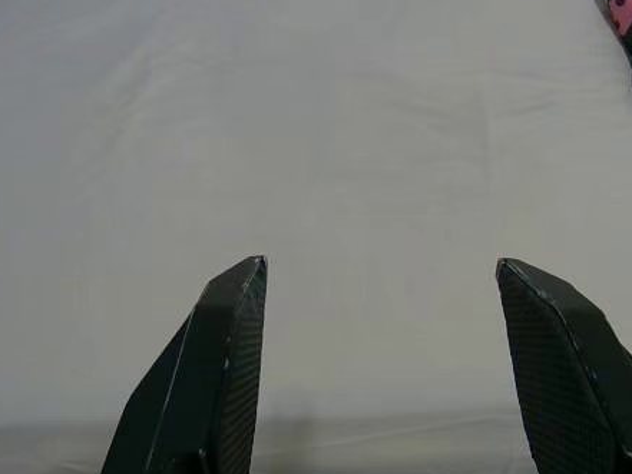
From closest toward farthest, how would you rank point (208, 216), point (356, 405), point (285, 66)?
point (356, 405), point (208, 216), point (285, 66)

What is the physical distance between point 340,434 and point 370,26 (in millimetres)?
352

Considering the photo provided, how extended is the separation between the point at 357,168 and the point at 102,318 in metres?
0.192

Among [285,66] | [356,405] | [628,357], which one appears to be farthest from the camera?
[285,66]

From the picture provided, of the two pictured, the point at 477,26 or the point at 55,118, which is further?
the point at 477,26

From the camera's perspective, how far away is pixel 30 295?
1.135 ft

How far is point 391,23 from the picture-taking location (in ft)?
1.671

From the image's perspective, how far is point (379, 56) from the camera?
480 mm

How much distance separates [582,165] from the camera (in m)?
0.413

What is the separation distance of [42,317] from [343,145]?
225mm

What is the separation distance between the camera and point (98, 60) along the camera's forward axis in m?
0.476

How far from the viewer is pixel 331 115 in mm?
436

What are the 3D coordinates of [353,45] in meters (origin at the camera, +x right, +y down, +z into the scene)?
(0.032, -0.167, 0.489)

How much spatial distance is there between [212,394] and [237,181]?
33.1cm

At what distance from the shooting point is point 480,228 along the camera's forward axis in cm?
38.0

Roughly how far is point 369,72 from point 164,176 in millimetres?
189

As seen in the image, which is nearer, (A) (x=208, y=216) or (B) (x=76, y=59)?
(A) (x=208, y=216)

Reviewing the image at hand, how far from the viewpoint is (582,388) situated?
0.075 metres

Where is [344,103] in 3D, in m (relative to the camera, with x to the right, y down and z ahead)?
(0.022, -0.105, 0.444)

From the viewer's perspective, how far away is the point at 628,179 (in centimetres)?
40.7

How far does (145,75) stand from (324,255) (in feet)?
0.743

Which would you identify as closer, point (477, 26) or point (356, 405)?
point (356, 405)

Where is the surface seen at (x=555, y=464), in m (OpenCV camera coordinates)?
(0.035, 0.033, 0.085)
